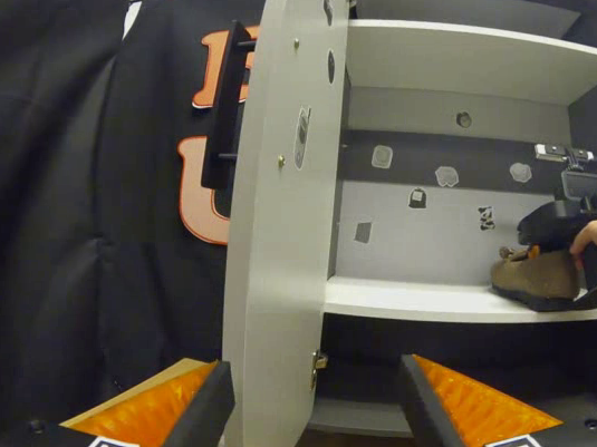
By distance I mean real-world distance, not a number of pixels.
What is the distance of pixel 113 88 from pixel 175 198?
1.607 feet

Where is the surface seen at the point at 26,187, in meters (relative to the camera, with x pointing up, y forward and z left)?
(0.092, 0.745, 0.726)

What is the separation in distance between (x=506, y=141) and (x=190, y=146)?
2.895 ft

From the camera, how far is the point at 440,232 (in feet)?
2.309

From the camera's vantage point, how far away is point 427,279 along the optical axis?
713mm

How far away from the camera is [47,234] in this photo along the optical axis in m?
0.815

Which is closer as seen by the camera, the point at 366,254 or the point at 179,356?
the point at 366,254

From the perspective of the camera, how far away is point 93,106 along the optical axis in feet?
3.083

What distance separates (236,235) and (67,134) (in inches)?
38.16

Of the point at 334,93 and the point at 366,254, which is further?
the point at 366,254

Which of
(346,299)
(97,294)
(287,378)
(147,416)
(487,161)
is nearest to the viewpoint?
(147,416)

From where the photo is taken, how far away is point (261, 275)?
0.227m

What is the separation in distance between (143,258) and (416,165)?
0.914m

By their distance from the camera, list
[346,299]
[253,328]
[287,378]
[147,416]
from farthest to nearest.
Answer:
[346,299], [287,378], [253,328], [147,416]

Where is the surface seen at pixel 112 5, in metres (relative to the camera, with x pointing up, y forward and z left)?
(0.915, 0.971, 0.723)

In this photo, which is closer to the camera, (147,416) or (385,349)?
(147,416)

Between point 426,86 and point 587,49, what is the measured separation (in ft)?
1.213

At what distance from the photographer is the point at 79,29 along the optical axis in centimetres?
83.4

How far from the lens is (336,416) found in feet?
1.692

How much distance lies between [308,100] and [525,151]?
0.601m

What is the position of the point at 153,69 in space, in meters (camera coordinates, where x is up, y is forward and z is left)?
(0.607, 1.082, 0.523)

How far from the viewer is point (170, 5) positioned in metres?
1.136

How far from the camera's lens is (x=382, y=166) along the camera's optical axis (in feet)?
2.386
